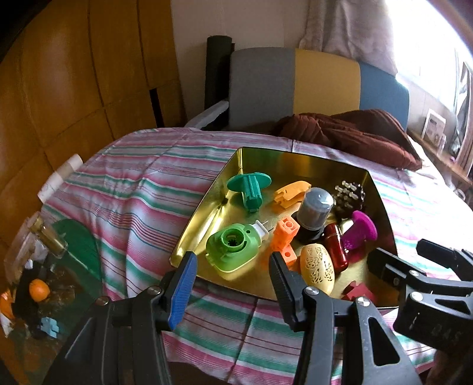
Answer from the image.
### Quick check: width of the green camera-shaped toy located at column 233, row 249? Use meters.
~0.050 meters

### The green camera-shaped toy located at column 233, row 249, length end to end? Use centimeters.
~7.1 centimeters

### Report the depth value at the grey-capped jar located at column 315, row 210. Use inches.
~8.5 inches

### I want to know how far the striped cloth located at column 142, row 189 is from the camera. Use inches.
~14.0 inches

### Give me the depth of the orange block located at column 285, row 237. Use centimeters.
~20.0 centimeters

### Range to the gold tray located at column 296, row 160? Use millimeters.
~341 millimeters

